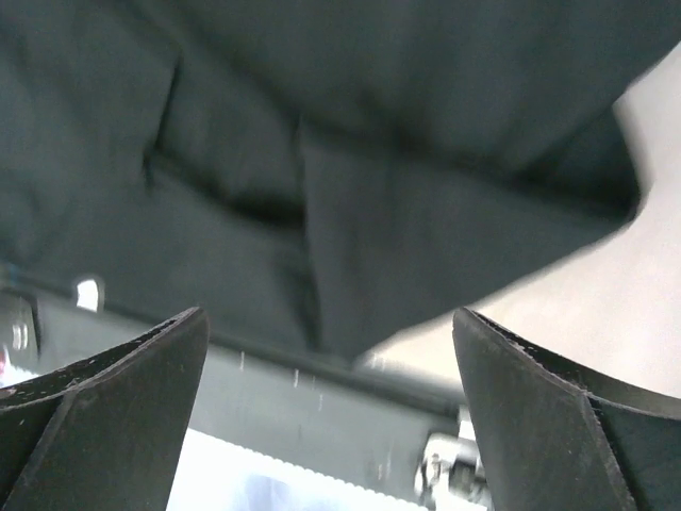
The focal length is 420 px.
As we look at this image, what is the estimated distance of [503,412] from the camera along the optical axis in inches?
4.14

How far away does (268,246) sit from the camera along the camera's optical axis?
1.046 feet

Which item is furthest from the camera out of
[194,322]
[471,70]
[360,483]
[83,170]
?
[360,483]

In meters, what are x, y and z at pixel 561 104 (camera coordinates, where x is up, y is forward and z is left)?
(0.091, 0.243, -0.130)

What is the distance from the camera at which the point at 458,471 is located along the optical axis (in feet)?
1.22

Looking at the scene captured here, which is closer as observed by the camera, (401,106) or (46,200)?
(401,106)

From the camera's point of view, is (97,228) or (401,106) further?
(97,228)

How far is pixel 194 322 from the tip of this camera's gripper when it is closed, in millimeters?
46

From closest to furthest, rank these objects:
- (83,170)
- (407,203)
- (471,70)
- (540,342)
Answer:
(471,70) → (407,203) → (540,342) → (83,170)

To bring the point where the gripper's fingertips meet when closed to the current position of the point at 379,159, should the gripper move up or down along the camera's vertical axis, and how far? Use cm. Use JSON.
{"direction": "up", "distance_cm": 8.6}

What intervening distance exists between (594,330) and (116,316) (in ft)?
1.38

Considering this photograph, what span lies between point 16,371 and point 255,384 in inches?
11.68

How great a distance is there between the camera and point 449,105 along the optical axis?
0.854ft

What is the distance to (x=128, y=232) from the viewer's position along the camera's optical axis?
0.37 metres

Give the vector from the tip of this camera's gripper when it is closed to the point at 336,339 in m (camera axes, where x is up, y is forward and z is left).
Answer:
(-0.044, 0.189, -0.001)

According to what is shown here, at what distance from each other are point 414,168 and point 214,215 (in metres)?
0.16

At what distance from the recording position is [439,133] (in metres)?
0.27

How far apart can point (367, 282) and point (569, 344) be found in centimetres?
15.9

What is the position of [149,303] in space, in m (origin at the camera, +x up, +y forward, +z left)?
(-0.042, 0.394, 0.181)

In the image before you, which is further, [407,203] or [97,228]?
[97,228]

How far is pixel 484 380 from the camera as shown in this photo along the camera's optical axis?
0.389ft

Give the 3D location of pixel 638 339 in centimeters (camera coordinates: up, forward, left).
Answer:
(-5.7, 29.6, -21.4)

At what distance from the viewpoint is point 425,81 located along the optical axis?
0.26 m

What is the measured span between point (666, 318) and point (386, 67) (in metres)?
0.26

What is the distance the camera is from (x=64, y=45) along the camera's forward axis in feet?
1.03

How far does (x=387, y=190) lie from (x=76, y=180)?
273 millimetres

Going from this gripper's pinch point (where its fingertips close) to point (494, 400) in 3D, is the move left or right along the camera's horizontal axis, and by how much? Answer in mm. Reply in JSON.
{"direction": "right", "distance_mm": 45}
